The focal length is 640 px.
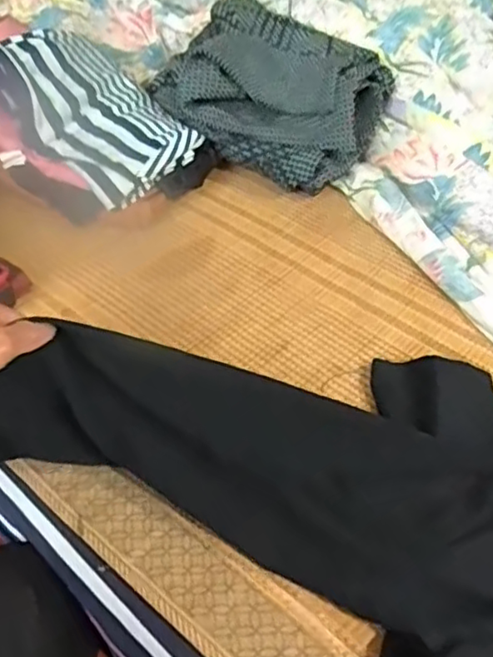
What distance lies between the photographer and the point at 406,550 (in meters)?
0.423

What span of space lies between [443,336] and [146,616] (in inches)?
14.52

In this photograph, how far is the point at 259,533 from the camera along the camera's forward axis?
458mm

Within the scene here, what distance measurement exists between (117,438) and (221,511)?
9.8 cm

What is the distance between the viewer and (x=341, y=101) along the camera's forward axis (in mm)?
737

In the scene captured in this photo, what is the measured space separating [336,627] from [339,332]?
0.276m

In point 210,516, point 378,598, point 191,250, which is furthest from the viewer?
point 191,250

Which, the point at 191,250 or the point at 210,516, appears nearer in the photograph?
the point at 210,516

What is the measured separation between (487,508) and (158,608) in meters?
0.231

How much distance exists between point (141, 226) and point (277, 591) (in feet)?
1.346

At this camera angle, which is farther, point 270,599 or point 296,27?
point 296,27

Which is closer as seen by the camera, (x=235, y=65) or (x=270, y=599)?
(x=270, y=599)

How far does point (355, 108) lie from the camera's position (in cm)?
73.7

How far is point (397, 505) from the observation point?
0.442 meters

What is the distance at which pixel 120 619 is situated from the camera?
43.7 centimetres

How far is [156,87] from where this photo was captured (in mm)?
779

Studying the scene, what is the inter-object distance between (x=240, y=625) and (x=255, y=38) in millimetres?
639

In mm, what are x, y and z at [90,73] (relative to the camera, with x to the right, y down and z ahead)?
(-180, -294, 726)

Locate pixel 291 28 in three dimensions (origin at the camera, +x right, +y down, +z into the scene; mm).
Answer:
(55, -371, 790)

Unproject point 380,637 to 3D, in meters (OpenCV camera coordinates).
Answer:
(0.085, 0.196, 0.411)

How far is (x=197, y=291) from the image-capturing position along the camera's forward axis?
25.13 inches

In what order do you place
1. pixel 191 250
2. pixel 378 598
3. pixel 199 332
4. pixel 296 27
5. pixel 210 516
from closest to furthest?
pixel 378 598
pixel 210 516
pixel 199 332
pixel 191 250
pixel 296 27

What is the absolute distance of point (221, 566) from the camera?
444 mm
